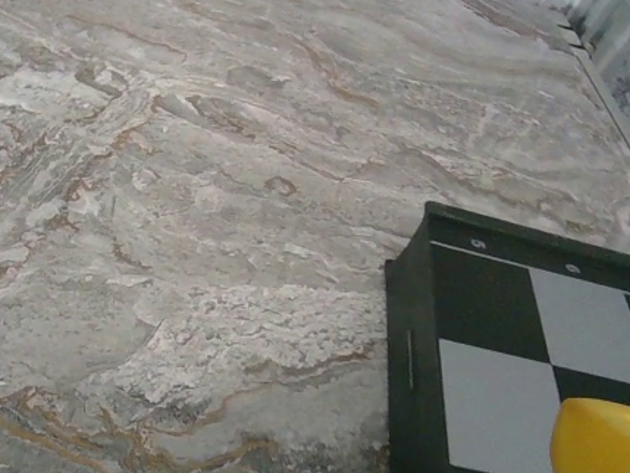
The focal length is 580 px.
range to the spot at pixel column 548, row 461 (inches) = 6.8
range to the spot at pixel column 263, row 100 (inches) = 11.9
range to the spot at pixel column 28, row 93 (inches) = 9.9
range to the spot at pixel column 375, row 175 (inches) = 11.5
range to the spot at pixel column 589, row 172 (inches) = 13.9
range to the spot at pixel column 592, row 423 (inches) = 3.5
